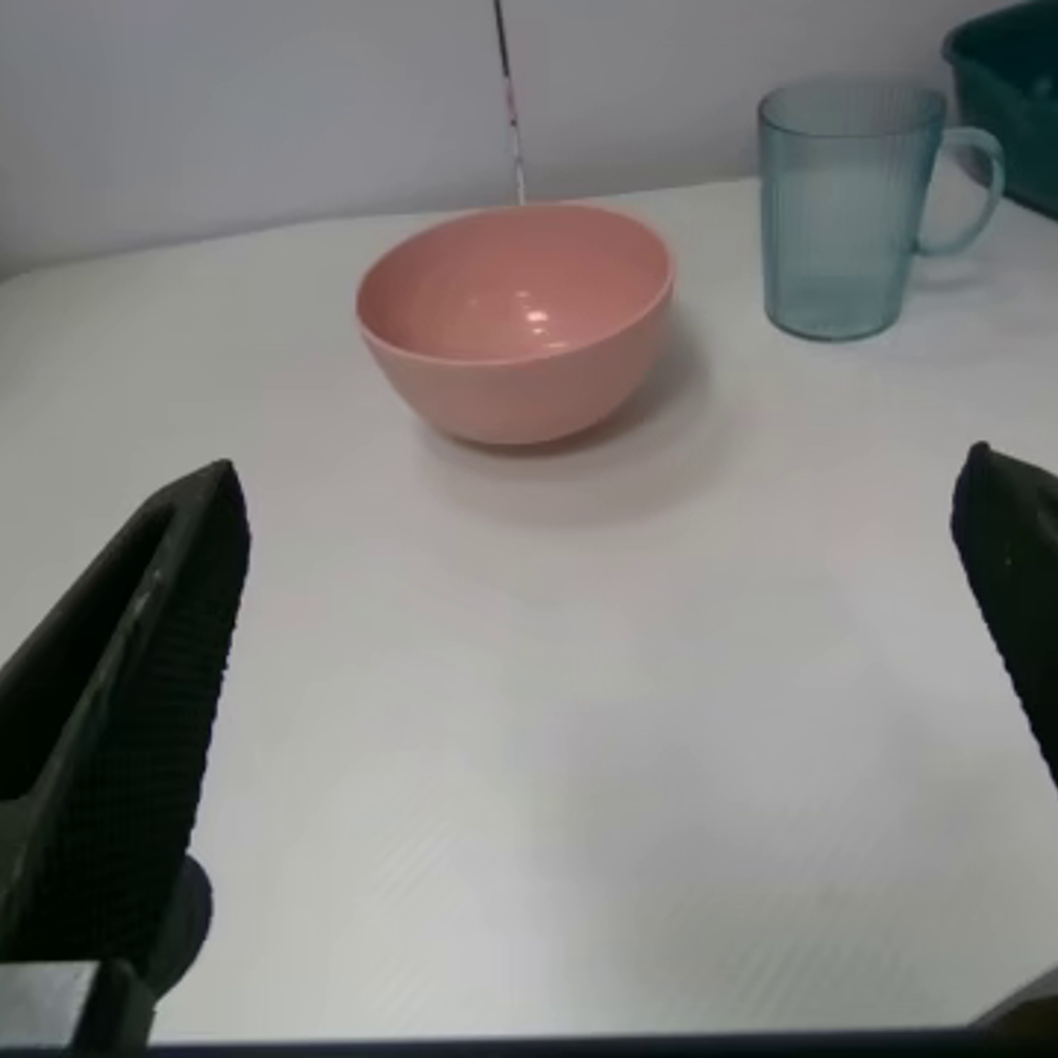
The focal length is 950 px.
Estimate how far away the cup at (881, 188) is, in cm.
46.5
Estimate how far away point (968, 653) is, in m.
0.335
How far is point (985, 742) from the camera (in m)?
0.308
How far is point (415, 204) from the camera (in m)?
0.690
